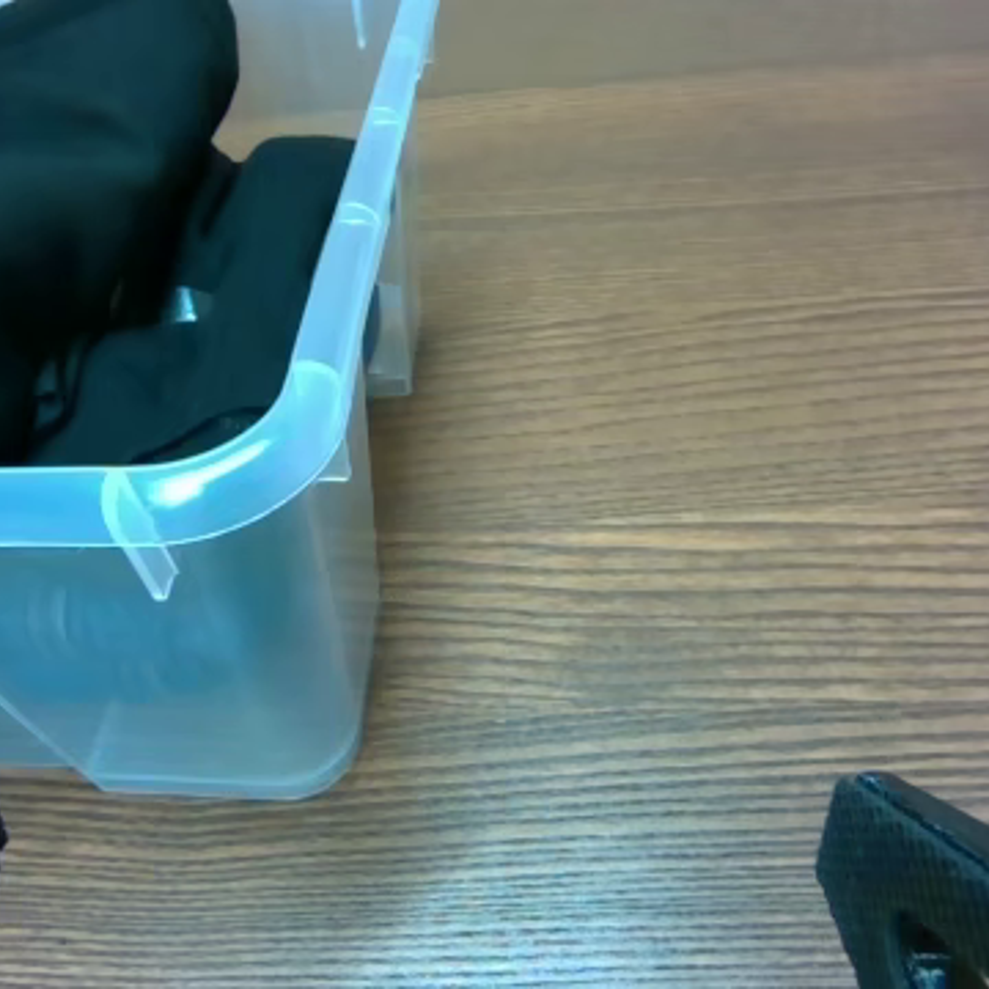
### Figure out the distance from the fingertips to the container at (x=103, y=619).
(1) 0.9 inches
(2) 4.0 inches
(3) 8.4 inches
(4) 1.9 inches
2

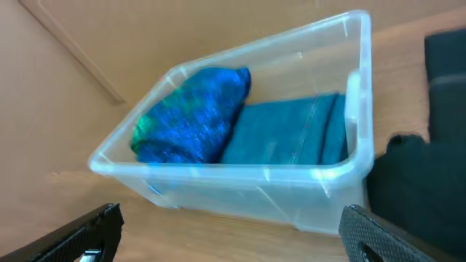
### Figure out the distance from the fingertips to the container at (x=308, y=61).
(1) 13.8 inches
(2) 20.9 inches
1

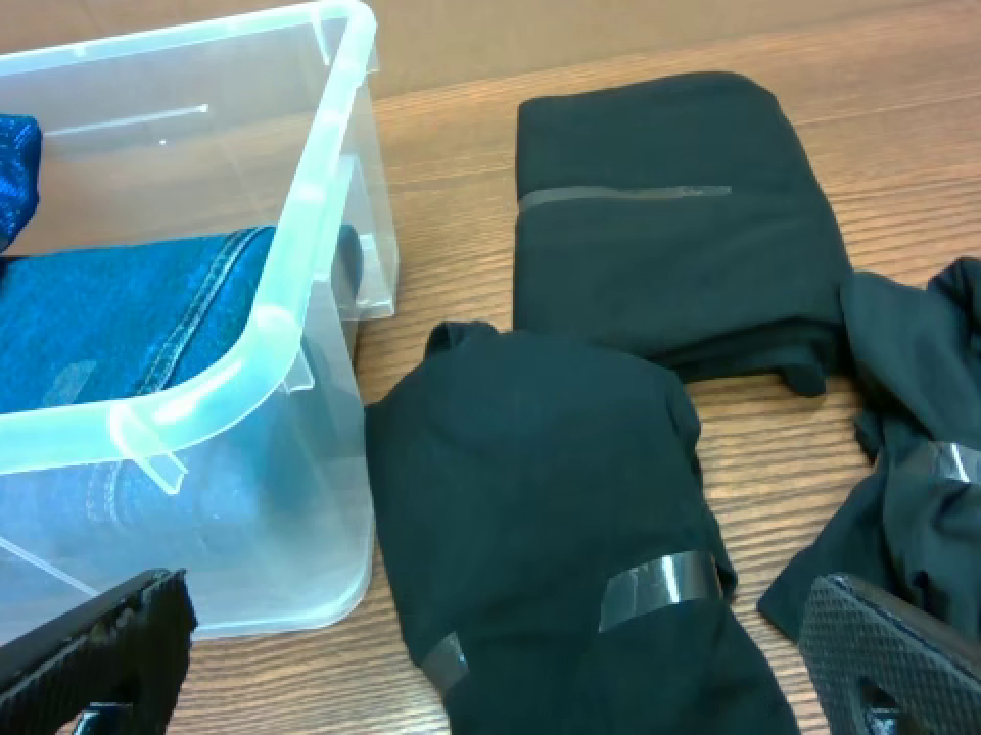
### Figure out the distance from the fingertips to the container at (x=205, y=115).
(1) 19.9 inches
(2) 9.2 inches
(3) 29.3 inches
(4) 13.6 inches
4

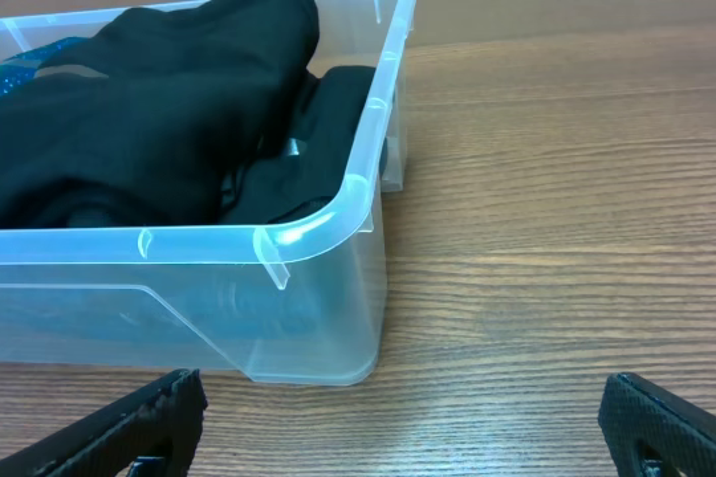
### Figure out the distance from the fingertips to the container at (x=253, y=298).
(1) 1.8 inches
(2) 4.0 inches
2

